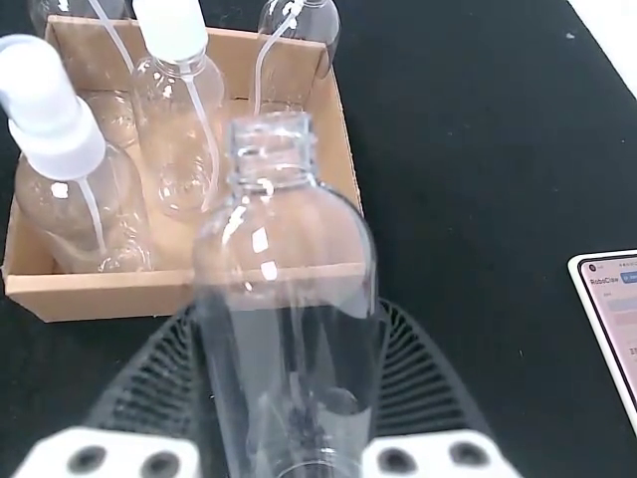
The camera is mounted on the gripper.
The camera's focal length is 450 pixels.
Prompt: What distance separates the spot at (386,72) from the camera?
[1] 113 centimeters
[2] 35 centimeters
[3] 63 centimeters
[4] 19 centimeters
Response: 2

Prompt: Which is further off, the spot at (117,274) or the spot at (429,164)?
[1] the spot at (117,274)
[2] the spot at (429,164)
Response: 2

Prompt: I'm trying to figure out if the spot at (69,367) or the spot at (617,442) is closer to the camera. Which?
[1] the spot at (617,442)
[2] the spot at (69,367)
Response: 2

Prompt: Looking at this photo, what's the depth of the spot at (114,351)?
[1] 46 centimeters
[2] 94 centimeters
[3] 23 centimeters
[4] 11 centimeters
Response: 3

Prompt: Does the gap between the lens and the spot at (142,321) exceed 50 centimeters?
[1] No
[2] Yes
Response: 1

